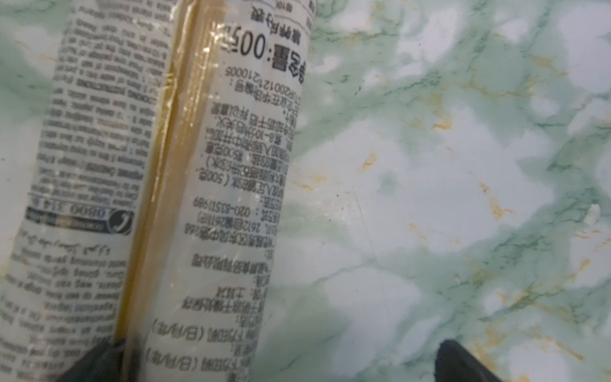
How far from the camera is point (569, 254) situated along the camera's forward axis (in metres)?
0.165

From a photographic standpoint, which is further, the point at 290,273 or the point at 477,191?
the point at 477,191

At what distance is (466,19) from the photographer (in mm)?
158

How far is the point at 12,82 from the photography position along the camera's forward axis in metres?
0.108

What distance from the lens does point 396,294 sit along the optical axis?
0.142 metres

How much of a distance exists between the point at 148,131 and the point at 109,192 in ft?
0.061

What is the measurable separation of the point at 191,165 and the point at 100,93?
31 millimetres

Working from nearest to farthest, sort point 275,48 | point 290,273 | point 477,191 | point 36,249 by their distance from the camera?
point 36,249 → point 275,48 → point 290,273 → point 477,191

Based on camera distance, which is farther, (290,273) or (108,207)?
(290,273)

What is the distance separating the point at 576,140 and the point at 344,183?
0.382 ft

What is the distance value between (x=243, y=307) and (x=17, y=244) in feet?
0.217

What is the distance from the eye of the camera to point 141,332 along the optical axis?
8.7 cm

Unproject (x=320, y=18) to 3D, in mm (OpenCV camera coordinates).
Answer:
(6, -70, 140)

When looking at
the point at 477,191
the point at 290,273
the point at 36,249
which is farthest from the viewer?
the point at 477,191

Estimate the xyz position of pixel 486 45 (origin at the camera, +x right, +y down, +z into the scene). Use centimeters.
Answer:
(8.3, -6.4, 16.0)

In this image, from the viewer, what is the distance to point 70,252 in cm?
8.2

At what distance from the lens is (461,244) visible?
151mm

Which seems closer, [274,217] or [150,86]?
[150,86]

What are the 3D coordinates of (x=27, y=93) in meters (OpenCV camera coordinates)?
(-0.102, -0.034, 0.109)

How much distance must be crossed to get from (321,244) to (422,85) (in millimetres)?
79

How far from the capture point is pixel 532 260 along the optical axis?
0.160 m

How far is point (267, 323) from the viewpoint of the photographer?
12.9 cm

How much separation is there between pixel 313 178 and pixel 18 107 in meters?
0.114
